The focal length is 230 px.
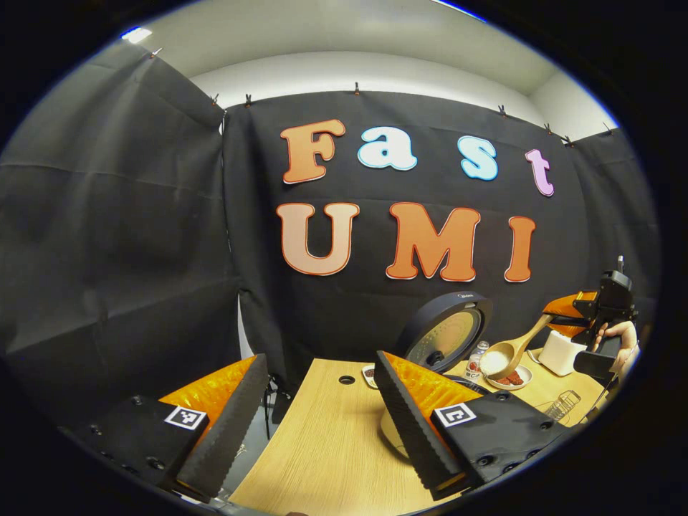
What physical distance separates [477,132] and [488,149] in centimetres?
10.4

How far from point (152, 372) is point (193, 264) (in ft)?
1.42

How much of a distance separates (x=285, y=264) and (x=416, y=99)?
1.06 meters

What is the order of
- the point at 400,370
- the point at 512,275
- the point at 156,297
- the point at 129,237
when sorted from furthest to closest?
the point at 512,275 → the point at 156,297 → the point at 129,237 → the point at 400,370

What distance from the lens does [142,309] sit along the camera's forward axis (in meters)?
0.41

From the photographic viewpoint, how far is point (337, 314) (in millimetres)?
907

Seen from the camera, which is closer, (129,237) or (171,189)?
(129,237)

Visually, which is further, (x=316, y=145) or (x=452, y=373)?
(x=316, y=145)

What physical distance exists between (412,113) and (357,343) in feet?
3.79

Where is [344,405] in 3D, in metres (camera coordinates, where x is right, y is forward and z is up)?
(0.017, 0.551, -0.499)

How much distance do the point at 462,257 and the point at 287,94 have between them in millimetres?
1164

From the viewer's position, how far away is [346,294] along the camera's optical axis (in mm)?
889

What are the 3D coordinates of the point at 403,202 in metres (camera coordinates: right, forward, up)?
(0.226, 0.820, 0.235)

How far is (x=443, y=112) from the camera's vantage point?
76.7cm

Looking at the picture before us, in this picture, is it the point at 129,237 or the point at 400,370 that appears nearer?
the point at 400,370

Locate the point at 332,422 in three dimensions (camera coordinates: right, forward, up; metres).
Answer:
(-0.011, 0.466, -0.501)

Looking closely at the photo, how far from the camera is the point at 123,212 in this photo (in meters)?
0.36

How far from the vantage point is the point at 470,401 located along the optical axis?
0.07m

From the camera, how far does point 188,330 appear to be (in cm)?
58.1

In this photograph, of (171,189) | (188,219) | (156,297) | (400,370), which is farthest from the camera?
(188,219)

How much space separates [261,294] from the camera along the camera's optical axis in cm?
98.0

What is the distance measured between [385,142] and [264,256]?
0.75 meters

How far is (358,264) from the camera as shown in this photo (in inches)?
34.00
